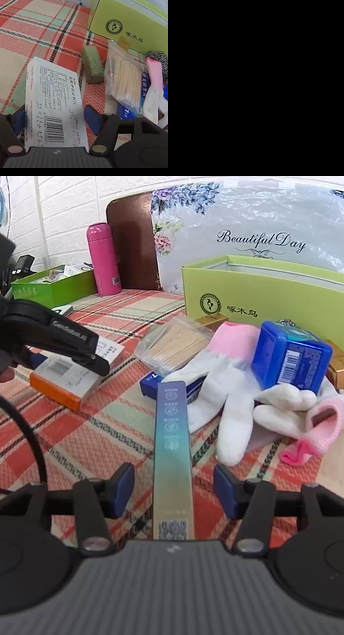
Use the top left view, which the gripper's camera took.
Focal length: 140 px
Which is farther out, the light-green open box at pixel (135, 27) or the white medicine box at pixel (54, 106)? light-green open box
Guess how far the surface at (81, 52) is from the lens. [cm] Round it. 25
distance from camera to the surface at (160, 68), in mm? 236
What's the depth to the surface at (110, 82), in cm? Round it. 19
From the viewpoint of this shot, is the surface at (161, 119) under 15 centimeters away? No.
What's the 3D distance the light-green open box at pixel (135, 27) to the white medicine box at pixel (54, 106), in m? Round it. 0.23
